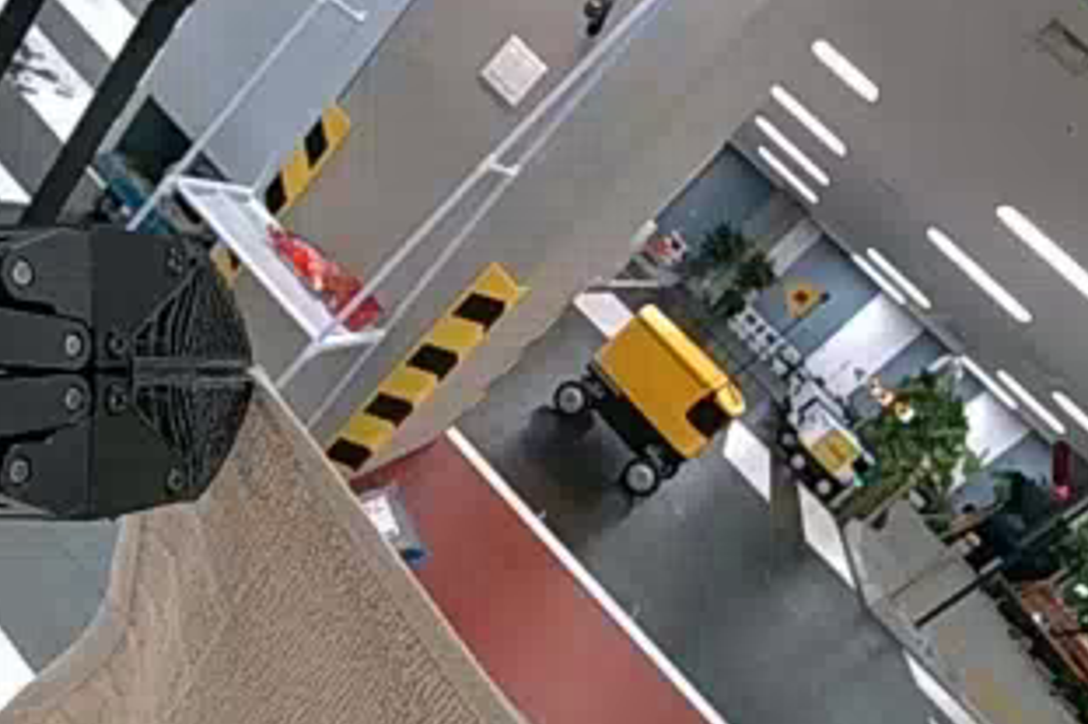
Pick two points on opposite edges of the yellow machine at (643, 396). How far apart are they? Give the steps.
True span ≈ 68.6 cm
Edges: (603, 352), (694, 453)
Span in pixels = sqrt((694 - 603)^2 + (453 - 352)^2) = 136 px
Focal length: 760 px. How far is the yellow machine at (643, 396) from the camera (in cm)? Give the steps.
Distance = focal length * true span / span in pixels = 760 * 68.6 / 136 = 383.4 cm
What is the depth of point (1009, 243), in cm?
592.0
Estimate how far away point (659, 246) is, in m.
9.434
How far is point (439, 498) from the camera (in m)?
2.551
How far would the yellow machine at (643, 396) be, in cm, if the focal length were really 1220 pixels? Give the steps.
Distance = focal length * true span / span in pixels = 1220 * 68.6 / 136 = 615.4 cm
